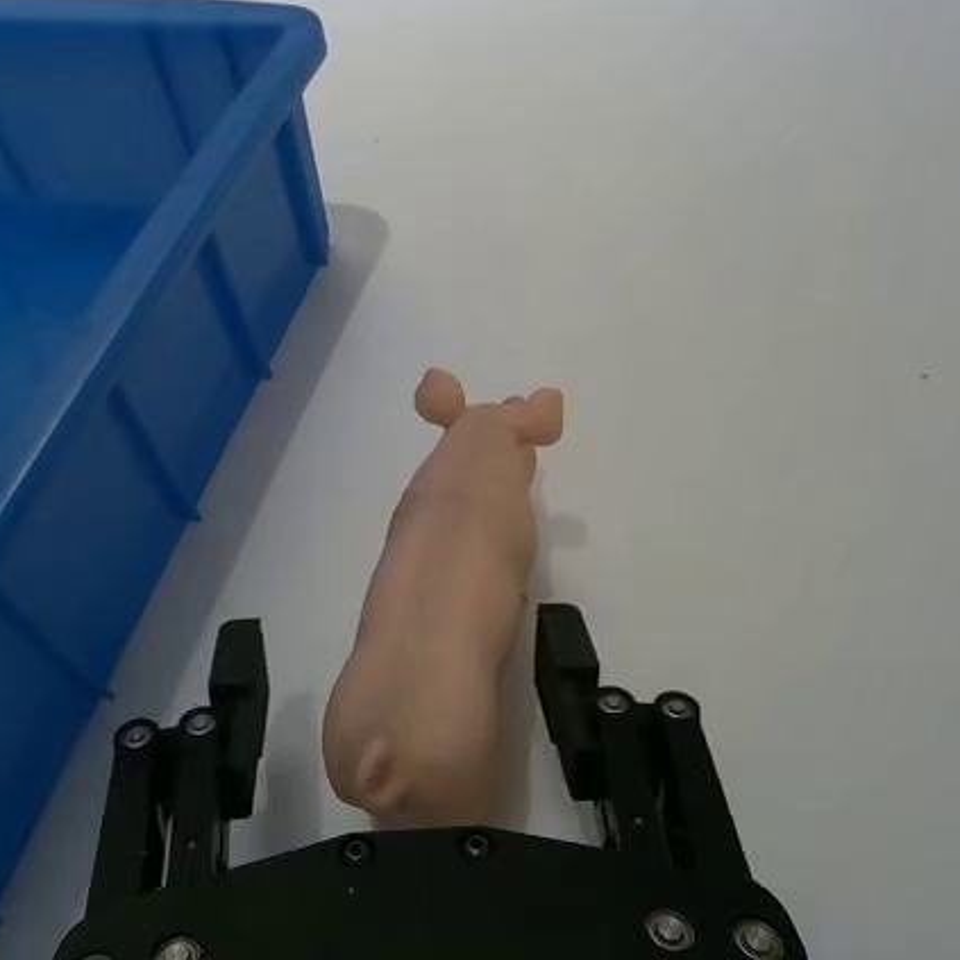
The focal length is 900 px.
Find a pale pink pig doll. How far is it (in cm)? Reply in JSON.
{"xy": [411, 722], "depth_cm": 14.1}
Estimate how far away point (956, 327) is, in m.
0.231
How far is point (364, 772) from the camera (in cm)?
14.0
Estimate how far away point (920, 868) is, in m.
0.161
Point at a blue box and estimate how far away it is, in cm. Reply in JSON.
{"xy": [39, 209], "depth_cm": 31.0}
